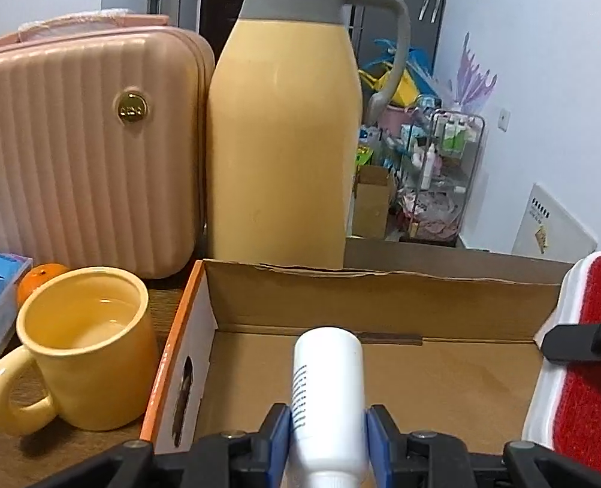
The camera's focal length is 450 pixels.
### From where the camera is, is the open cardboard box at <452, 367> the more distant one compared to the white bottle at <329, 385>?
Yes

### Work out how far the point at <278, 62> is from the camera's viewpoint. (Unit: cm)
Along the camera's viewing axis, the point at <278, 62> is 33.5 cm out.

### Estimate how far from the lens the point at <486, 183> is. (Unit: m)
Along the camera's viewing axis, the point at <486, 183> is 1.810 m out.

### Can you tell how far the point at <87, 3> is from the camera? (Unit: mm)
The point at <87, 3> sits 2067 mm from the camera.

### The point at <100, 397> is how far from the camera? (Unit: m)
The distance between the lens and the point at <100, 397> is 0.257 m.

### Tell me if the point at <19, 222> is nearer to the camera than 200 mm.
No

